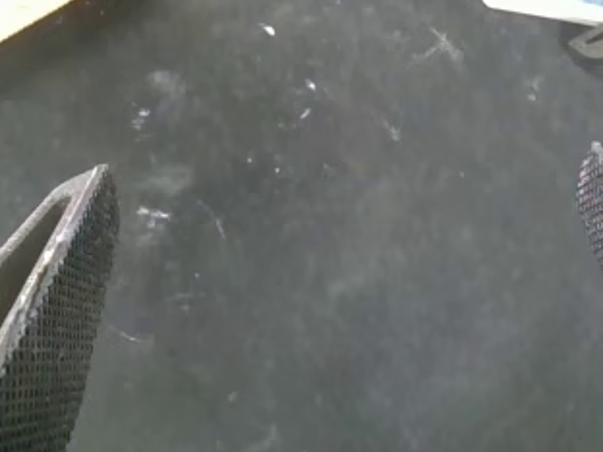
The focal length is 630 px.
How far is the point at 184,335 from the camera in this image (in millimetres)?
284

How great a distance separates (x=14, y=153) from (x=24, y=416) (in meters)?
0.231

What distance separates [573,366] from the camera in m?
0.318

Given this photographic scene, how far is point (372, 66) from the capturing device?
330mm

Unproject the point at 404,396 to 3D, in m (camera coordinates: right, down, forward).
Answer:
(0.049, 0.080, 0.298)

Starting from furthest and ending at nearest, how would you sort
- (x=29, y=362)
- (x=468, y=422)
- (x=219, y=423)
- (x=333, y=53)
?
(x=333, y=53)
(x=468, y=422)
(x=219, y=423)
(x=29, y=362)

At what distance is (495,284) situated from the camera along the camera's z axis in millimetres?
318

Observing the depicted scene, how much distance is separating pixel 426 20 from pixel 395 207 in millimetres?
110

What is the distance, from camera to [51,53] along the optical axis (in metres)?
0.299

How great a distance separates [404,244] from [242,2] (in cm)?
15.1

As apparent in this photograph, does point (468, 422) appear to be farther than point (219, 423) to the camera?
Yes

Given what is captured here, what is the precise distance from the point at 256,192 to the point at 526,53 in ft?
0.584

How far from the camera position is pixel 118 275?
0.284 meters

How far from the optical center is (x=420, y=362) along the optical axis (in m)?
0.303

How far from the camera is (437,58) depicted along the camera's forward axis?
1.113 feet

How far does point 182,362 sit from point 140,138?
0.353ft

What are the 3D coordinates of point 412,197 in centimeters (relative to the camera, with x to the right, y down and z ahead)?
(5.7, -1.5, 31.9)

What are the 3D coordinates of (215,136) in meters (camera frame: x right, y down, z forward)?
(-0.042, -0.044, 0.306)

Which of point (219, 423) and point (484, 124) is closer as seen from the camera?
point (219, 423)

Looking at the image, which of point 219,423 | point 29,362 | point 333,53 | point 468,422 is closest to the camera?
point 29,362

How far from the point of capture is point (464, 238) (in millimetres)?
320

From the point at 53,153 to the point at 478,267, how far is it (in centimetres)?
21.5
